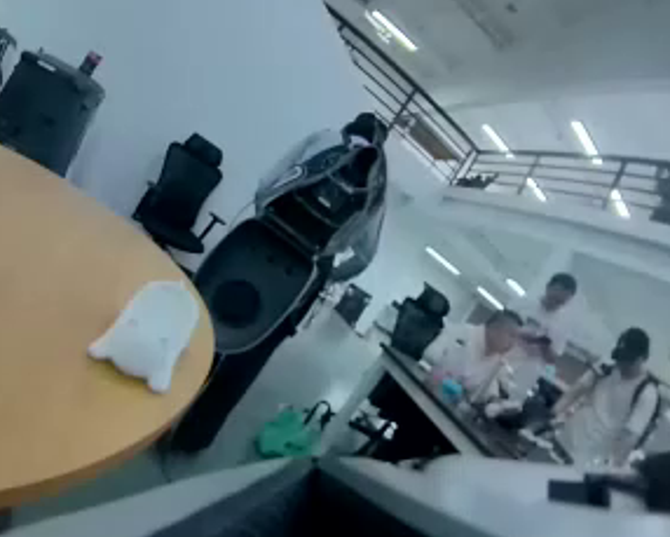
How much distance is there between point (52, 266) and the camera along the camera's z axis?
15.15 inches

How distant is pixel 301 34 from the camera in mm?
2336

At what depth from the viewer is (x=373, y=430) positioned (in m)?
1.945

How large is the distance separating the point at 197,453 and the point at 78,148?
1886 millimetres

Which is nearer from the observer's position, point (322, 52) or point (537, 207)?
point (322, 52)

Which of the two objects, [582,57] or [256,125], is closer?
[256,125]

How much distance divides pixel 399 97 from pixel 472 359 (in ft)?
12.438

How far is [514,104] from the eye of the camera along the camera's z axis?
453.4 cm

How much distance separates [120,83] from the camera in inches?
76.66

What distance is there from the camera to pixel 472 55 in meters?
4.988

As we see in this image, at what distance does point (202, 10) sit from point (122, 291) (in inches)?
96.05

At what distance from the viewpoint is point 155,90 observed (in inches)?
81.19

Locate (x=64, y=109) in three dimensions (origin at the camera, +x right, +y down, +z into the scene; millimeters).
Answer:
(-1434, -894, 1510)

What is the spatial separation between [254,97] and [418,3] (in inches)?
152.01

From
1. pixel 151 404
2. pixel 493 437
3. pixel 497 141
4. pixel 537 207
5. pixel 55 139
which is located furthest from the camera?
pixel 497 141

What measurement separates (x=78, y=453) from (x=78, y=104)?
6.906ft

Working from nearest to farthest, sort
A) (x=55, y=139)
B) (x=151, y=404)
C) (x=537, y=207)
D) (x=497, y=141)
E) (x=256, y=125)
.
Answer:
(x=151, y=404)
(x=55, y=139)
(x=256, y=125)
(x=537, y=207)
(x=497, y=141)

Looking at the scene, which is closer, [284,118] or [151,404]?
[151,404]

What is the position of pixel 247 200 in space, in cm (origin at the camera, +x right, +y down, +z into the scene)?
(-64.7, -51.4, 256.5)

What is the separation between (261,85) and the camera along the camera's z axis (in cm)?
234.7

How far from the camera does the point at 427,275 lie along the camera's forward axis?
4939mm

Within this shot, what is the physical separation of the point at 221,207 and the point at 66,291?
88.26 inches

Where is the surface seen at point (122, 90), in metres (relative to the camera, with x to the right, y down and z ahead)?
(-1.369, -1.210, 1.970)
